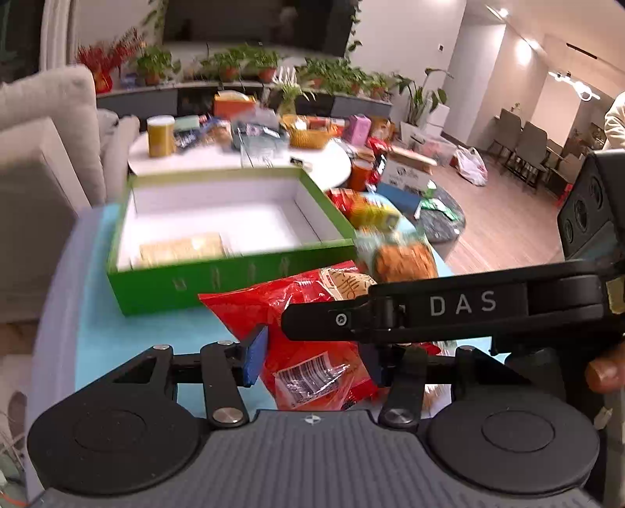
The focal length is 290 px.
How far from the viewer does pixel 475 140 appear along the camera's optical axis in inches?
143.01

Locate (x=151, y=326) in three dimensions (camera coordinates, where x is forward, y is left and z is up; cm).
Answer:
(26.8, 16.8, -6.6)

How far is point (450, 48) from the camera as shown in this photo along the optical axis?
8.307ft

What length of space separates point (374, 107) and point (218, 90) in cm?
146.2

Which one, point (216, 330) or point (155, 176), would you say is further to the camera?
point (155, 176)

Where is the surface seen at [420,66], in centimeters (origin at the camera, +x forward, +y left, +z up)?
(254.7, -120.1, 217.4)

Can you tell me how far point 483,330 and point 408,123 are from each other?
3.371m

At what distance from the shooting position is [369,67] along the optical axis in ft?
7.795

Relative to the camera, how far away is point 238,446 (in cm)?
5.0

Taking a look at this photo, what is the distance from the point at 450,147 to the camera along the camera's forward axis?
2.556 metres

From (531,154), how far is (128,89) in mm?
4359

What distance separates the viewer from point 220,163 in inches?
31.06

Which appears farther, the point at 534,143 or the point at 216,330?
the point at 534,143

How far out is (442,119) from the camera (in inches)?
111.30

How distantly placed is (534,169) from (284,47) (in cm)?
393.7

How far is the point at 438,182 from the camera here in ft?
7.428

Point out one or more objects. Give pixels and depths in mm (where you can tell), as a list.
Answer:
- red snack bag (297,297)
- grey sofa (47,156)
- open green box (219,274): 277 mm
- cluttered white round table (219,156): 821 mm
- pale yellow packet (182,246): 323 mm

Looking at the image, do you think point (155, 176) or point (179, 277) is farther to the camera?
point (155, 176)
